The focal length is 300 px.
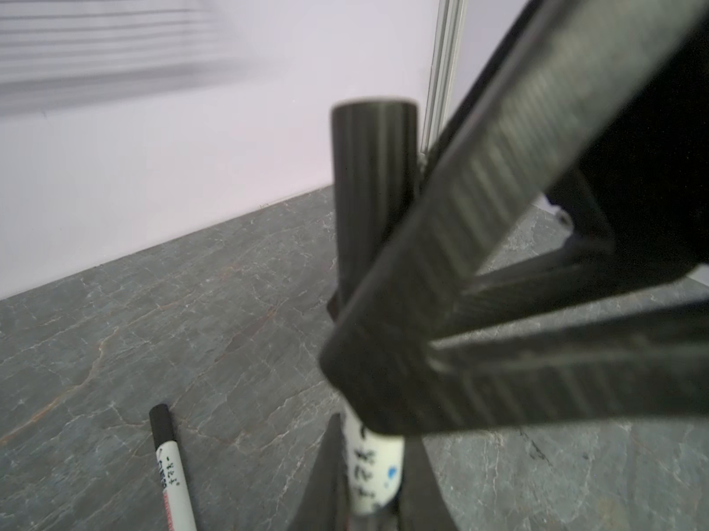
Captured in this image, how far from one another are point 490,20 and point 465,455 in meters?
0.649

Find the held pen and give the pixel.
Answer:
(372,207)

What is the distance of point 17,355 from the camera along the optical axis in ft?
1.001

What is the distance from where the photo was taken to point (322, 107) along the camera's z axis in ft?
1.684

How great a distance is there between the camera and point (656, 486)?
21.6 centimetres

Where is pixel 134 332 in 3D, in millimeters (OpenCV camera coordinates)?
(-230, 65, 323)

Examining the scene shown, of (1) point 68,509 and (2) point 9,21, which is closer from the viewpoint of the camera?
(1) point 68,509

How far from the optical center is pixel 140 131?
1.261 ft

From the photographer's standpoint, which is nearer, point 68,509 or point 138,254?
point 68,509

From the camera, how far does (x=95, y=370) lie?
29.2 cm

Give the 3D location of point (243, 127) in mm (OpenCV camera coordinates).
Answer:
(-166, -194, 452)

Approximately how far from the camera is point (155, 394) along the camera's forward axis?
275mm

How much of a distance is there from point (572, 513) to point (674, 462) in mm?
101

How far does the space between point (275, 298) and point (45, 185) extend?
11.40 inches

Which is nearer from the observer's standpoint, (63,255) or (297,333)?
(297,333)

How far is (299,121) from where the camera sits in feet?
1.637

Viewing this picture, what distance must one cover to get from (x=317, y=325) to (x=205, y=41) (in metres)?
0.365

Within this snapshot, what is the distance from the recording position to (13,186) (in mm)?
342
